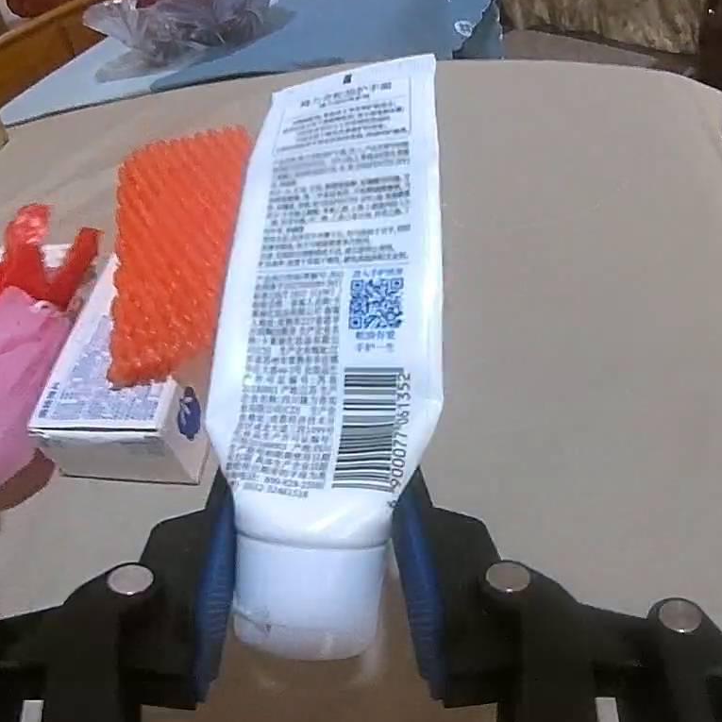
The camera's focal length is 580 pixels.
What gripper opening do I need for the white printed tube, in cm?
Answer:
~4.4 centimetres
